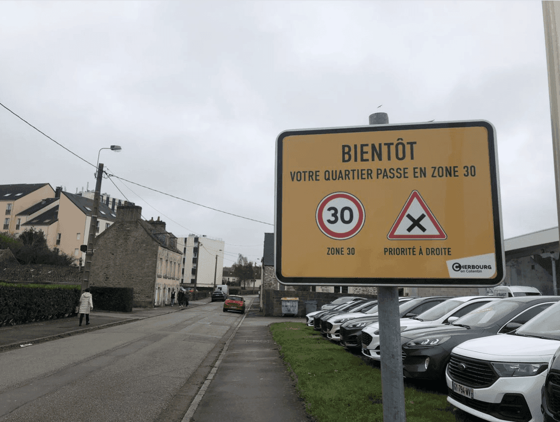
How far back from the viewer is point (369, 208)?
188 cm

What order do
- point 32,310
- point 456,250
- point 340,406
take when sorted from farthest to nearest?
point 32,310
point 340,406
point 456,250

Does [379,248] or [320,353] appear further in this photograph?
[320,353]

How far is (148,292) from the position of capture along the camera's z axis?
137 feet

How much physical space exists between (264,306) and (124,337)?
70.2 ft

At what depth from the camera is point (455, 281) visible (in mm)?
1778

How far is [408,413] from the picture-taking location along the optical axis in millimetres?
5777

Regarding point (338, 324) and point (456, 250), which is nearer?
point (456, 250)

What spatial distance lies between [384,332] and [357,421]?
4.40 meters

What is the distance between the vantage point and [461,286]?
5.78ft

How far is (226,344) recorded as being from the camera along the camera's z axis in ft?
52.1

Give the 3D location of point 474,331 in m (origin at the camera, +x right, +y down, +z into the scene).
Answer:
(3.28, 2.03, 7.24)

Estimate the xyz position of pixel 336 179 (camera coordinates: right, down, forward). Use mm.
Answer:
(255, -140, 1927)

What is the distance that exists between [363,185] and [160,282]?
44887 mm

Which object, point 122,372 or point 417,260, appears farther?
point 122,372

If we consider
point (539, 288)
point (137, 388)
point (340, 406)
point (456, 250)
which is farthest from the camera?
point (539, 288)

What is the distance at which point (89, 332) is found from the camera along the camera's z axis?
59.9ft

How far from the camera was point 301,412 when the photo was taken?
6.58 meters

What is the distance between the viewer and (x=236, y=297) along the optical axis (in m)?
37.6

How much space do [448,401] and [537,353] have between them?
1.57m

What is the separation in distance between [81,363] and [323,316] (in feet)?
31.9

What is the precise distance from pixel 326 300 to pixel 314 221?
104 ft

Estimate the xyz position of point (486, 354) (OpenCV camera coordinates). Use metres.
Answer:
(2.55, 1.77, 5.30)
